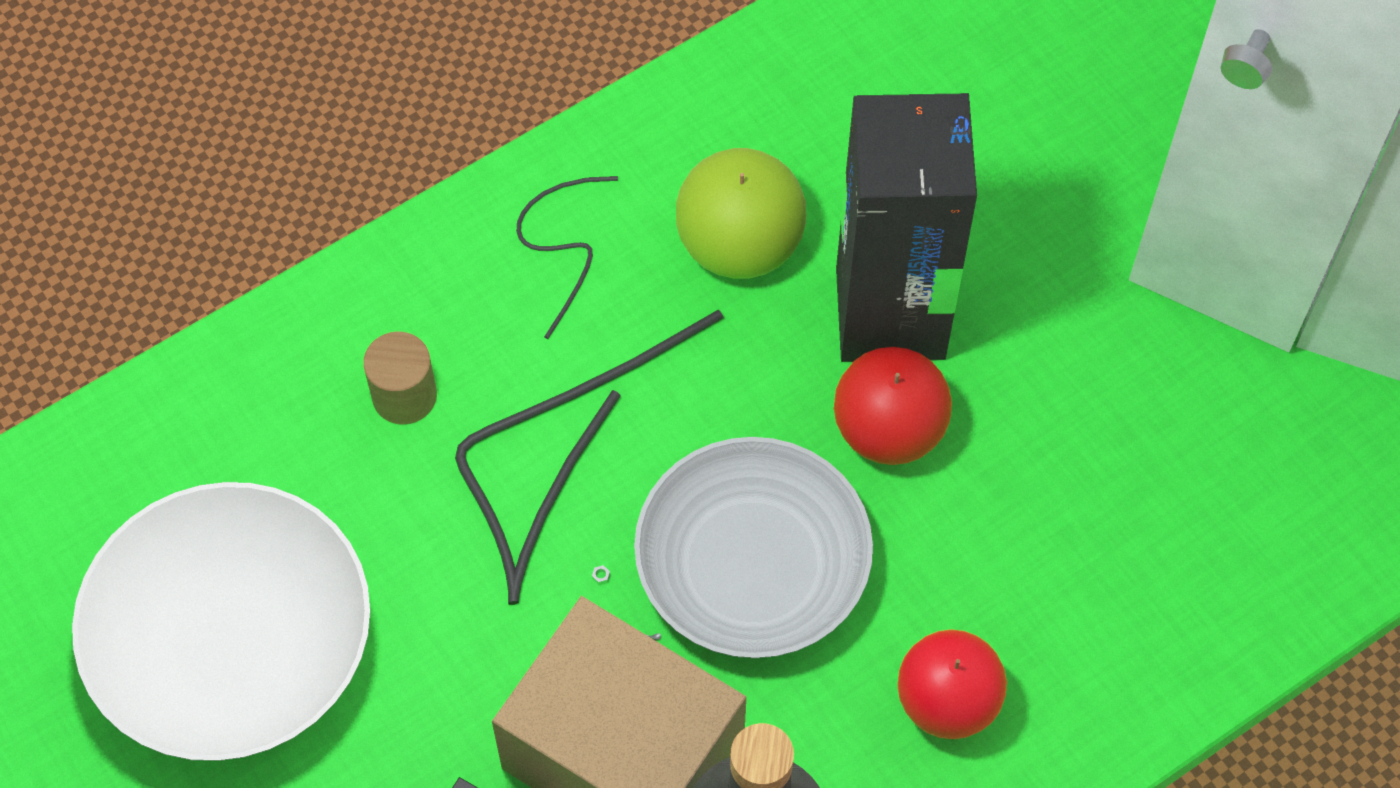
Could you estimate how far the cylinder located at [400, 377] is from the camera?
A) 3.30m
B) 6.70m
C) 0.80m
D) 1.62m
D)
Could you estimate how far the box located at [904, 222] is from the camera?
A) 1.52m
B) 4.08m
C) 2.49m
A)
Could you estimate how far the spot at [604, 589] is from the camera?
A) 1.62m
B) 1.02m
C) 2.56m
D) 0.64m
A)
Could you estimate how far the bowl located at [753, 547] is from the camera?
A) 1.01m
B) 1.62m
B)
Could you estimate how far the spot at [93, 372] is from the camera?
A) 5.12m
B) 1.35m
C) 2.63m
C)
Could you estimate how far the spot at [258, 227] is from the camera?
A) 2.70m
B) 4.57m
A)
